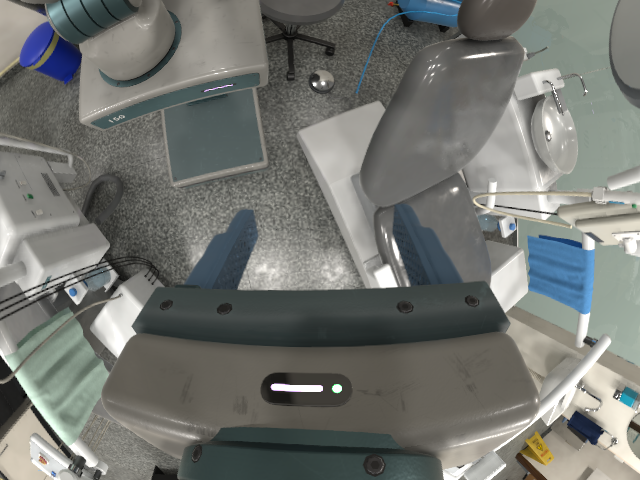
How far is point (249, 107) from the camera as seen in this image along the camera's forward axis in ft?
3.33

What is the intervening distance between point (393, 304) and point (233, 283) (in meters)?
0.08

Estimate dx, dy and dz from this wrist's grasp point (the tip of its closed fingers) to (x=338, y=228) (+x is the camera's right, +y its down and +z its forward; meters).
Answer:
(0.095, -0.049, 1.265)

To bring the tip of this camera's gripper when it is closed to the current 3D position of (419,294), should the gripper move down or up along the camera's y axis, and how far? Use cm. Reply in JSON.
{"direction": "down", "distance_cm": 2.7}

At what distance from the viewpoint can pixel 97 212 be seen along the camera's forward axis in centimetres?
115.0

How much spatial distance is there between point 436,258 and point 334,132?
1227 millimetres

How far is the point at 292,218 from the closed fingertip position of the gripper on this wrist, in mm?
1222

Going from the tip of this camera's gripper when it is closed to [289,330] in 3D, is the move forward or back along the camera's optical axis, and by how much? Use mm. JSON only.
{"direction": "back", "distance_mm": 98}

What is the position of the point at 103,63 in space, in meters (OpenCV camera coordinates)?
(-0.314, -0.256, 0.245)

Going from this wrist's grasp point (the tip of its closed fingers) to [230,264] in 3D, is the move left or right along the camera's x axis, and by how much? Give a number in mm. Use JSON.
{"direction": "left", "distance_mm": 43}

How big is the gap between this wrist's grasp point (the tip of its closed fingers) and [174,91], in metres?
0.38

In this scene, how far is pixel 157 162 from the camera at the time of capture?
1.19m

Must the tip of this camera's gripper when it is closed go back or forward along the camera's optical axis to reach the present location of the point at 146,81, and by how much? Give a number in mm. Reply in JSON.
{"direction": "forward", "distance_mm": 159}

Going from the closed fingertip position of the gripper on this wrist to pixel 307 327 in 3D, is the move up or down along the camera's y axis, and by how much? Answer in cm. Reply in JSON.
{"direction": "down", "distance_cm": 3.4}

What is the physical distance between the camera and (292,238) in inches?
54.71

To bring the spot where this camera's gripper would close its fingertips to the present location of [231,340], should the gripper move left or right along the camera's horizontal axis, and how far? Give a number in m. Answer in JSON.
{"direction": "left", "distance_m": 0.025}

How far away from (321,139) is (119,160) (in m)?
1.08

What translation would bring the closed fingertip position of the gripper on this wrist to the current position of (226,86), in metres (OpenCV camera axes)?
(-0.161, -0.249, 0.230)

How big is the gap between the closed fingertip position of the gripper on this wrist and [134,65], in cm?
39.4

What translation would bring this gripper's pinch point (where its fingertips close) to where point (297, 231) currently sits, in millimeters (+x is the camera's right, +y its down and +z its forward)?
(-118, -32, 1225)
